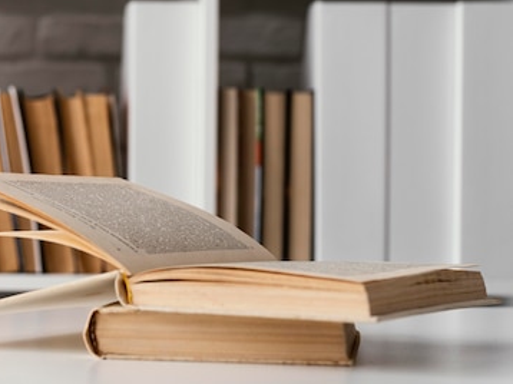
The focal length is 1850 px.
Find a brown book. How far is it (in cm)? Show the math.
Position in the image: (218, 338)
Opposite edges: (83, 330), (358, 344)
Size in the image = √((358 - 83)² + (344 - 330)²) = 275 px
True size ≈ 14.6 cm
Distance from the camera = focal length · true size / size in the image = 1850 · 14.6 / 275 = 98.2 cm
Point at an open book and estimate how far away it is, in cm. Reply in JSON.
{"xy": [197, 257], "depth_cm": 104.1}
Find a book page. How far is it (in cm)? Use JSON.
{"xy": [123, 219], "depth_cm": 104.2}
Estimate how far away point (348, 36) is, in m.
1.70
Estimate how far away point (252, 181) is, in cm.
171.6
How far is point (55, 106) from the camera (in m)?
1.73
